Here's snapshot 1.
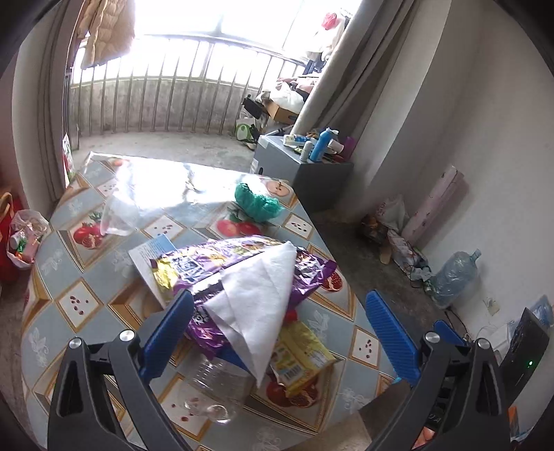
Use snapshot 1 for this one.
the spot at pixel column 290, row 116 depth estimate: 1.45 m
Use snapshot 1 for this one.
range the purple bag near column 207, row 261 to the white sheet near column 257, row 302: 0.09 m
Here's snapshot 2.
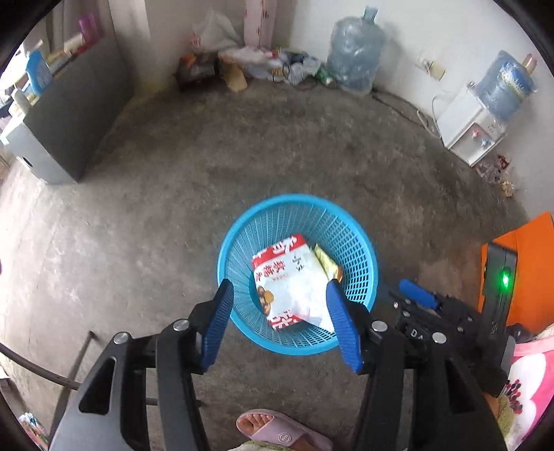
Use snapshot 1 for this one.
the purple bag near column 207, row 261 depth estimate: 0.27 m
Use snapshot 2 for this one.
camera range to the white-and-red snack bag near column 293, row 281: 0.40 m
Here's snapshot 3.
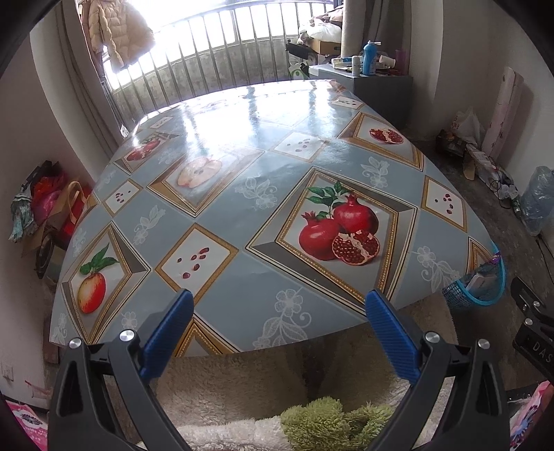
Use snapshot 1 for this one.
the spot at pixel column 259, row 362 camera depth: 0.18 m
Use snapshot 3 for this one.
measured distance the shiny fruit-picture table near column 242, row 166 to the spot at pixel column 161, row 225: 0.12 m
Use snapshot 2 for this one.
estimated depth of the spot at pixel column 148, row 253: 0.49 m
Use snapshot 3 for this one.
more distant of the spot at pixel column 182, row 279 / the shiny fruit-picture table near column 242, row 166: The shiny fruit-picture table near column 242, row 166
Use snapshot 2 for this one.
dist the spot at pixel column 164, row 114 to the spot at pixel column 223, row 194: 0.49 m
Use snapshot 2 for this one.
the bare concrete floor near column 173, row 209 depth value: 0.54 m
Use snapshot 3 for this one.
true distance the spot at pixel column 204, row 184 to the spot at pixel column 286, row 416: 0.27 m
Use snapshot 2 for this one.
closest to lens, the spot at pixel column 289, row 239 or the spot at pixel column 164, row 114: The spot at pixel column 289, row 239
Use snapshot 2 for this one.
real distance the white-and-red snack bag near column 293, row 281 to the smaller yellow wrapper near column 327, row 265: 0.07 m
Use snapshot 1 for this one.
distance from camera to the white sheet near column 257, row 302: 0.22 m
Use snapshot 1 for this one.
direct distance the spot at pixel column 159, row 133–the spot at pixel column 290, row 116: 1.31 m
